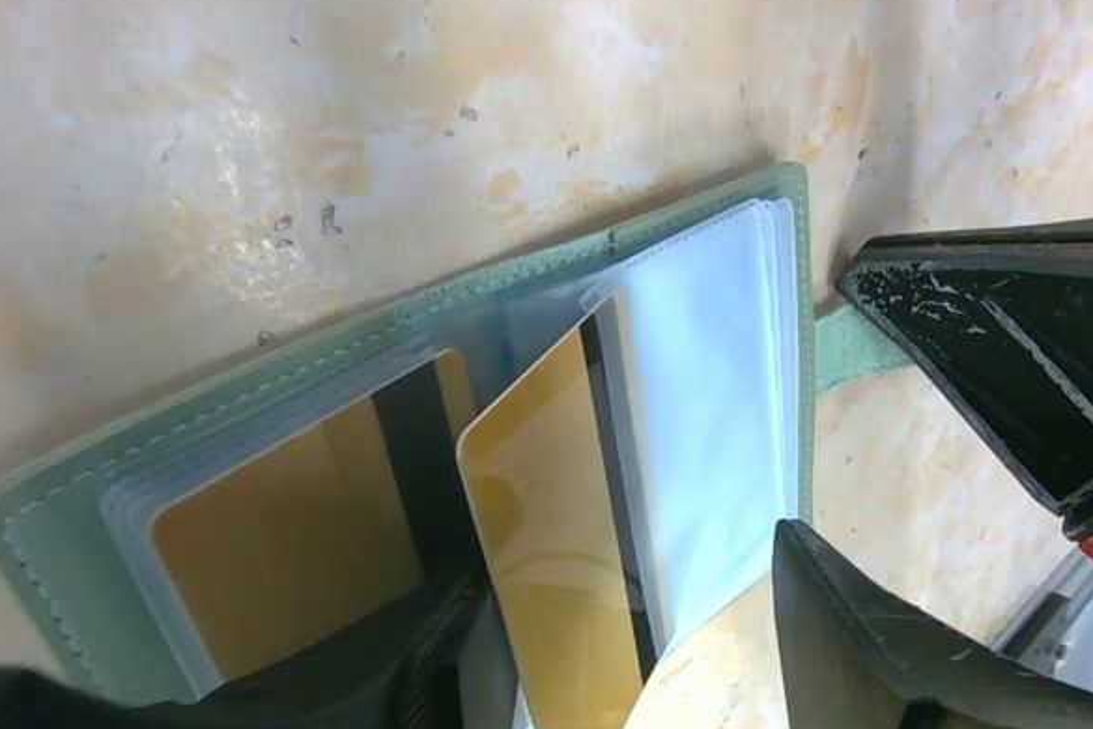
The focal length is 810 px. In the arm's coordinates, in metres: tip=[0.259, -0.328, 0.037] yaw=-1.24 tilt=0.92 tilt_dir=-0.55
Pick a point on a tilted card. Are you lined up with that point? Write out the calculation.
Tilted card: pixel (561, 567)
Where the gripper would land if lowered straight down: (611, 524)
Gap right in the image ≈ -0.016 m
Gap up in the image ≈ -0.002 m
Image right, in the arm's axes = (cos(yaw), sin(yaw)) = (cos(-1.24), sin(-1.24)) = (0.325, -0.946)
Image up, in the arm's axes = (-sin(yaw), cos(yaw)) = (0.946, 0.325)
Move = gap right × image right + gap up × image up = -0.016 × (0.325, -0.946) + (-0.002) × (0.946, 0.325) = (-0.007, 0.014) m
New position = tip + move = (0.259, -0.328) + (-0.007, 0.014) = (0.252, -0.314) m
Distance to move = √((-0.007)² + 0.014²) = 0.016 m
Lined up (within 0.02 m)? 0.016 < 0.02, so yes
